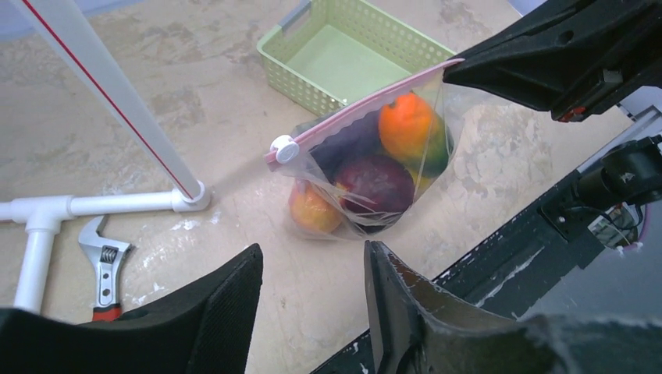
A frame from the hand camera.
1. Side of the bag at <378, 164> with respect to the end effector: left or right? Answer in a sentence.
To reach the bag, the hand has to go right.
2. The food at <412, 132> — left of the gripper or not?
No.
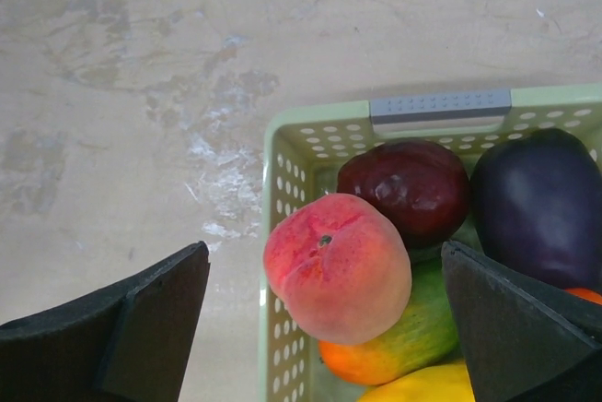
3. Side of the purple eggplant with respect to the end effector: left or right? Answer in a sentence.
To reach the purple eggplant, the hand has to go right.
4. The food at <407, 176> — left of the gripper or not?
No.
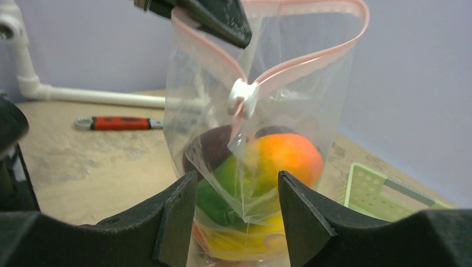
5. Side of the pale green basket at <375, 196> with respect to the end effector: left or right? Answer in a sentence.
To reach the pale green basket, the hand has to go right.
